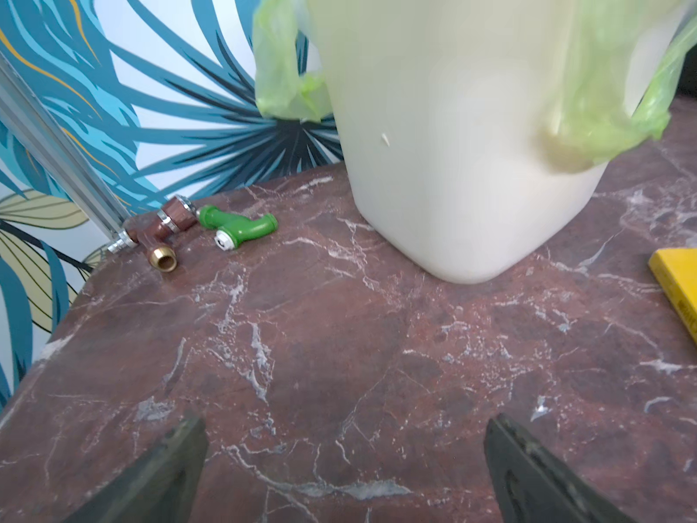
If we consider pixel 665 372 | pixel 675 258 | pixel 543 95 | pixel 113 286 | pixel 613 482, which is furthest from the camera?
pixel 113 286

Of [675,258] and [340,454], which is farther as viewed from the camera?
[675,258]

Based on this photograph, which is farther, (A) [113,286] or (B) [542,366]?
(A) [113,286]

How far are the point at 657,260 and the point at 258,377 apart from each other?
1.001 ft

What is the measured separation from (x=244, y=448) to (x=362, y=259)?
0.171 m

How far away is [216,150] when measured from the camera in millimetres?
427

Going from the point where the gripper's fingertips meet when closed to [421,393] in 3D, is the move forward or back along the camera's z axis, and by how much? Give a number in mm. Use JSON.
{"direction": "forward", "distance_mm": 97}

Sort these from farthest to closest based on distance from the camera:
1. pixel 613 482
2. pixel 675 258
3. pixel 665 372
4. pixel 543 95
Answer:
pixel 675 258, pixel 665 372, pixel 613 482, pixel 543 95

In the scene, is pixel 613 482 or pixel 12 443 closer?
pixel 613 482

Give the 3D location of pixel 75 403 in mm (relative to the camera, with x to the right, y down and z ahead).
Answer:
(-222, 108, 234)

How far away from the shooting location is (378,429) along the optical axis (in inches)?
7.20

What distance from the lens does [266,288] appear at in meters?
0.282

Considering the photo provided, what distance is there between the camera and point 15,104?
0.343 metres

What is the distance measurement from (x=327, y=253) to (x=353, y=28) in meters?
0.180

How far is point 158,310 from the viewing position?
11.35 inches

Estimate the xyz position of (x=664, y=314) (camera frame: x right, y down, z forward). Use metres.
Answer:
(0.214, 0.033, 0.201)

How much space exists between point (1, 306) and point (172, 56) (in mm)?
322

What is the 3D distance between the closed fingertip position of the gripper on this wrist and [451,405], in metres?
0.116

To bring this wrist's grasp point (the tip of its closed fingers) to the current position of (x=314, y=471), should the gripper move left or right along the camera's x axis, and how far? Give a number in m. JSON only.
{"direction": "left", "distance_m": 0.019}

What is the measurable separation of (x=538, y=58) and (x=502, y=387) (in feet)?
0.547

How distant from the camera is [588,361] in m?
0.188

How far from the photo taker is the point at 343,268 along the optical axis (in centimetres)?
28.2

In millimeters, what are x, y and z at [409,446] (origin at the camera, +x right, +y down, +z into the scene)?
(36, 102, 174)

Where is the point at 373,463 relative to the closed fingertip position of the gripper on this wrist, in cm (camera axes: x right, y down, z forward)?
(1.6, 6.0, 7.6)

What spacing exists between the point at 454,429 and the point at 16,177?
0.531 metres

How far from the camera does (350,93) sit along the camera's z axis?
0.197 metres

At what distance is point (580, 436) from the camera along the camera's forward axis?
0.163 metres
